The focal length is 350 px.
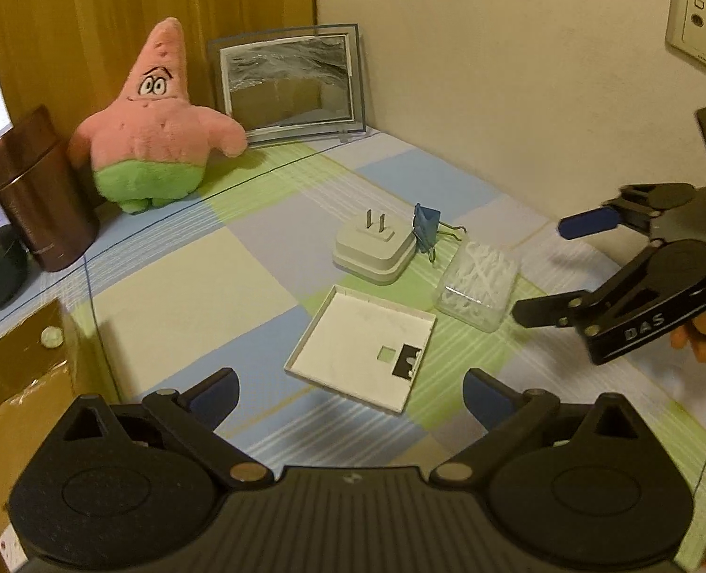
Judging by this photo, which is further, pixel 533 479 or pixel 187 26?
pixel 187 26

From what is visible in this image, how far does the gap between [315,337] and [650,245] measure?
236 mm

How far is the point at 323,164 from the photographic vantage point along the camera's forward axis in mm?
435

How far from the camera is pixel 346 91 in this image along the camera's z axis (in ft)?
1.476

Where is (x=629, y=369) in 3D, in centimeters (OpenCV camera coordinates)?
(23.6, 7.1, 22.4)

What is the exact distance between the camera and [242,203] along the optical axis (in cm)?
38.2

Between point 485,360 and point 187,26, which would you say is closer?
point 485,360

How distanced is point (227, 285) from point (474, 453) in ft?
0.898

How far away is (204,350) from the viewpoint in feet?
0.834

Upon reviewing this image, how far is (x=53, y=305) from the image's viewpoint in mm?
212

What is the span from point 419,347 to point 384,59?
409mm

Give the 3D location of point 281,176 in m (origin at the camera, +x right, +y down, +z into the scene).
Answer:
(-0.089, -0.137, 0.418)

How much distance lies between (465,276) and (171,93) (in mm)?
386

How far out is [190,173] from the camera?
1.215 ft

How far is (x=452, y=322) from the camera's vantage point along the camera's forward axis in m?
0.270

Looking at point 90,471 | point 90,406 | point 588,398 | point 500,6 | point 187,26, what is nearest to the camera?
point 90,471

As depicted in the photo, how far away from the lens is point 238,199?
0.390 m

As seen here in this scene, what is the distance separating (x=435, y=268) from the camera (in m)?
0.308

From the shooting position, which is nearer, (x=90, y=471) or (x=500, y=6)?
(x=90, y=471)

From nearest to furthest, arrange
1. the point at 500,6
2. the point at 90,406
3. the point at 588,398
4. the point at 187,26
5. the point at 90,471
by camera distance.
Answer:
the point at 90,471 → the point at 90,406 → the point at 588,398 → the point at 500,6 → the point at 187,26

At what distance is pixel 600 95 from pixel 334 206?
0.309m

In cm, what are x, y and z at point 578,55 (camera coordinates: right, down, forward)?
(21.9, -22.4, 23.2)

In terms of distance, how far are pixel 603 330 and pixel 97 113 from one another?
0.518 meters
